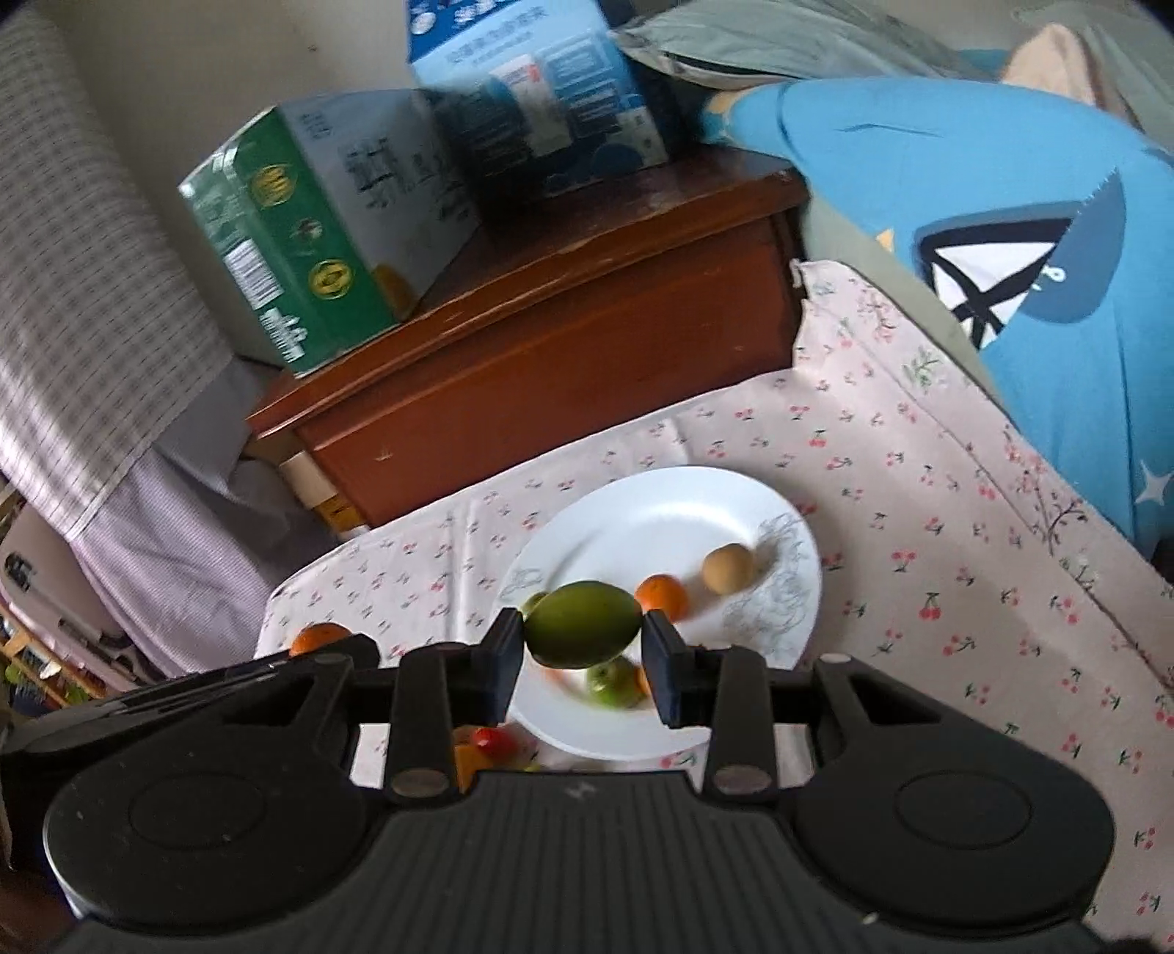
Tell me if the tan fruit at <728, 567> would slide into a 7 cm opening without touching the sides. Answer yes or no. Yes.
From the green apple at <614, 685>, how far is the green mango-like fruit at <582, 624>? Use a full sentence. From the green apple to the green mango-like fruit at <582, 624> it is 14.0 cm.
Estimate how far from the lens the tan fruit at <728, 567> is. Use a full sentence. The tan fruit at <728, 567> has a depth from the camera of 28.8 cm.
